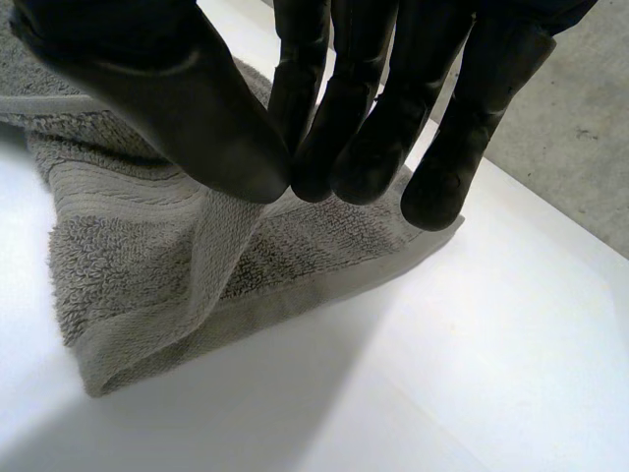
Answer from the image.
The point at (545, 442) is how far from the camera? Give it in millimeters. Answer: 207 millimeters
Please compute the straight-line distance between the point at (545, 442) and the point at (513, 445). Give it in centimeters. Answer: 2.8 centimeters
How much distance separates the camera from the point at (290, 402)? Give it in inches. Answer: 6.2 inches
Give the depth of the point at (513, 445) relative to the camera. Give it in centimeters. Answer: 19.4 centimeters
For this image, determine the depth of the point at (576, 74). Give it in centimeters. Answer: 54.0 centimeters
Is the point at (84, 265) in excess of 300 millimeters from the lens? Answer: No
